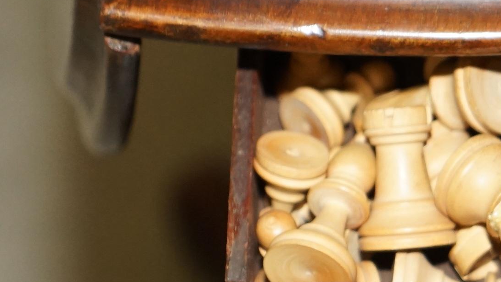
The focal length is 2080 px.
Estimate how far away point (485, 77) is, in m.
0.64
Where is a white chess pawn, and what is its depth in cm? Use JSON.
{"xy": [327, 224], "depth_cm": 62.5}
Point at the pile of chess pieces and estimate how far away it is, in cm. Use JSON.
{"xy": [435, 176], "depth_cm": 63.8}
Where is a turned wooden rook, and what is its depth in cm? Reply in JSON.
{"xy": [402, 177], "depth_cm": 63.5}
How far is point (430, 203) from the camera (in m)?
0.63
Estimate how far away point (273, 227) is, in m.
0.62
